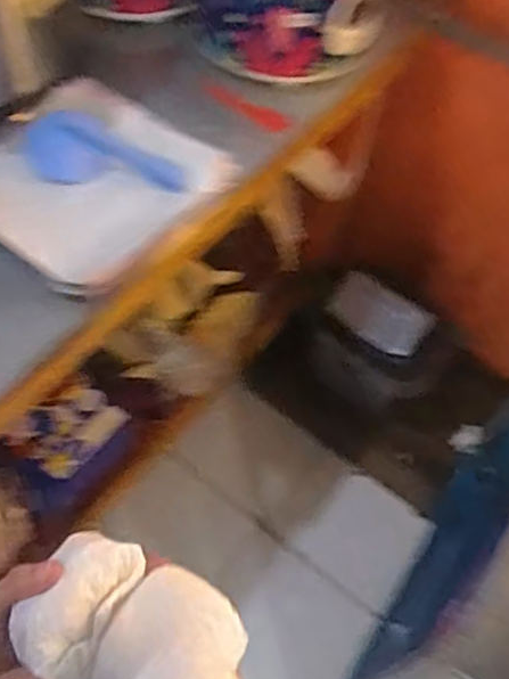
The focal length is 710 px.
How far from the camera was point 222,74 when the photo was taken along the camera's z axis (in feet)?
3.276

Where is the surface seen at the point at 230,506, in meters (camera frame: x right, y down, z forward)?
(-0.054, 0.372, 1.617)

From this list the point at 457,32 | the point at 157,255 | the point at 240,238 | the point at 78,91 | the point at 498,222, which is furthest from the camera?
the point at 498,222

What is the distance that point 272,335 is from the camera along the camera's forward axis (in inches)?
58.46

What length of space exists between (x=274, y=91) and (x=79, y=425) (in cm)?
63.8

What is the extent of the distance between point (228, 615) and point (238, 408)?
1.184 metres

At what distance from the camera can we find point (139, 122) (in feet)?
2.860

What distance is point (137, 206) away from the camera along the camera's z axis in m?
0.840

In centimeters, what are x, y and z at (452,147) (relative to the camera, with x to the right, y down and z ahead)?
(39.3, -38.2, 139.9)

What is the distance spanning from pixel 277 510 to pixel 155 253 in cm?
93.1

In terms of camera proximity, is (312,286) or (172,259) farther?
(312,286)

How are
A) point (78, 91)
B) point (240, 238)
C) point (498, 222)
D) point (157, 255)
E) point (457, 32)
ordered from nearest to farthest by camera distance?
1. point (157, 255)
2. point (78, 91)
3. point (457, 32)
4. point (240, 238)
5. point (498, 222)

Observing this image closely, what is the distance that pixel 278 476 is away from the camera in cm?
160.9

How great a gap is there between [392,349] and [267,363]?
297 millimetres

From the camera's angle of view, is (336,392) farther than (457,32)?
Yes

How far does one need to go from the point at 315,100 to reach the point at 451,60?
14.32 inches

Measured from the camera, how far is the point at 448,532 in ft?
4.927

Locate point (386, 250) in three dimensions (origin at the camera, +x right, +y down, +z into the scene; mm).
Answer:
(301, -206, 1617)

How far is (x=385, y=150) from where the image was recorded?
57.51 inches

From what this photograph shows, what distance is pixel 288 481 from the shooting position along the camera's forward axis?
1605 mm

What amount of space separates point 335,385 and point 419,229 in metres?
0.390

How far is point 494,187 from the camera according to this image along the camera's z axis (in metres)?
1.425

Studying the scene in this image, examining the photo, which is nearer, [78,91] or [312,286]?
[78,91]
